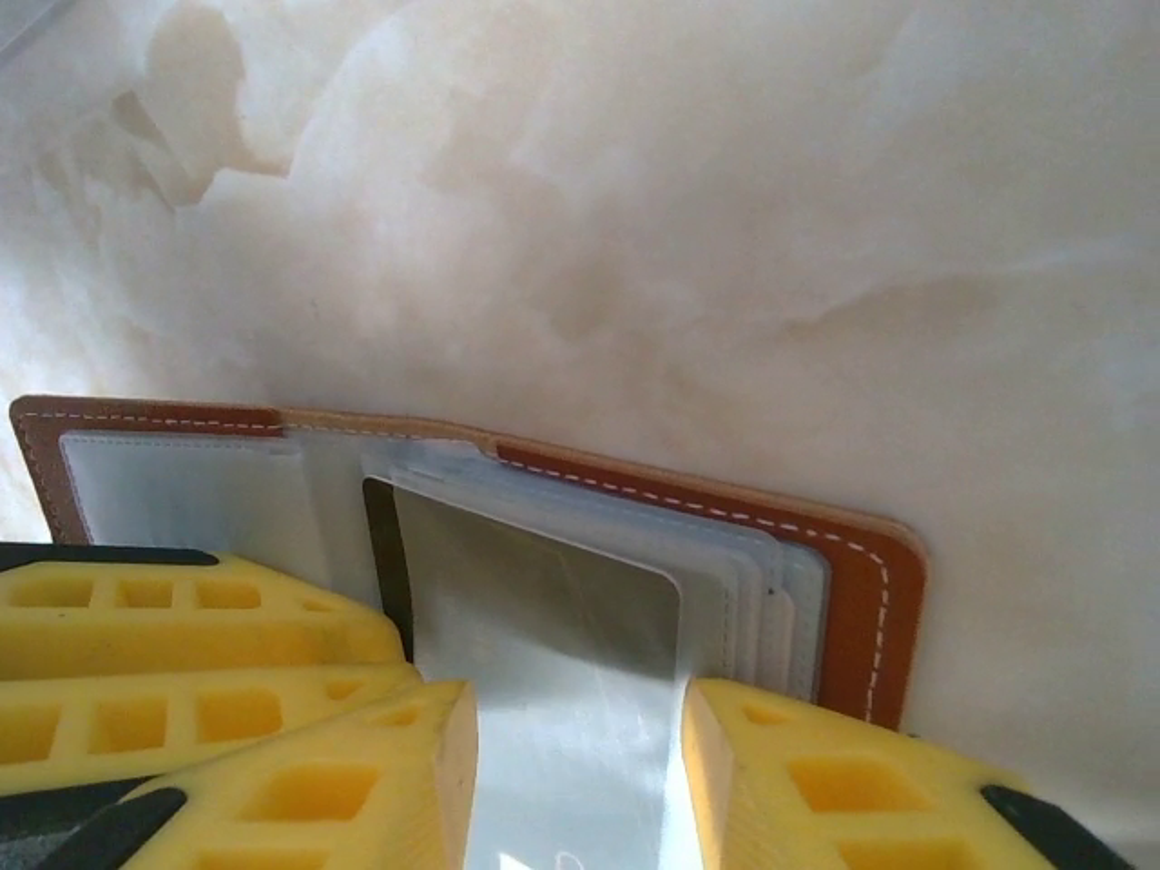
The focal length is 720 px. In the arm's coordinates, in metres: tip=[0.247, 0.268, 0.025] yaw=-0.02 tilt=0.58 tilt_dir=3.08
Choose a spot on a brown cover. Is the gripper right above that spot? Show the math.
Brown cover: pixel (876, 557)
Going straight down, the gripper lands at: (618, 673)
Gap right in the picture ≈ 0.029 m
Gap up in the picture ≈ 0.028 m
Picture right, in the arm's axes = (cos(yaw), sin(yaw)) = (cos(-0.02), sin(-0.02)) = (1.000, -0.020)
Picture up, in the arm's axes = (-sin(yaw), cos(yaw)) = (0.020, 1.000)
Move = gap right × picture right + gap up × picture up = 0.029 × (1.000, -0.020) + 0.028 × (0.020, 1.000) = (0.030, 0.027) m
New position = tip + move = (0.247, 0.268) + (0.030, 0.027) = (0.277, 0.295) m
Length of the move = √(0.030² + 0.027²) = 0.040 m
Lined up (within 0.02 m)? 0.040 ≥ 0.02, so no
